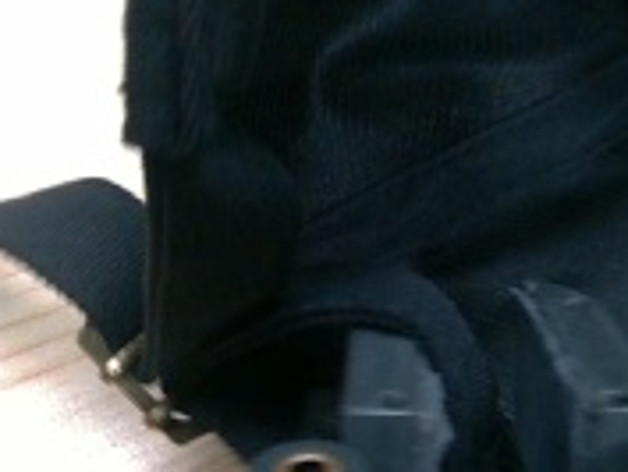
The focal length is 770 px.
<question>For the surface at (267, 310) and the surface at (434, 260), whose distance to the camera is larger?</question>
<answer>the surface at (434, 260)</answer>
<question>Give the depth of the surface at (260, 260) relative to the camera. Measure in m. Roughly is fine.</question>
<answer>0.09 meters</answer>
<question>Quick one: depth of the surface at (473, 97) (m)? Roughly is fine.</question>
<answer>0.13 meters</answer>
<question>What's the as-the-crow-flies distance from the surface at (519, 193) to the surface at (434, 260) (m)? Roughly is fine.</question>
<answer>0.02 meters</answer>
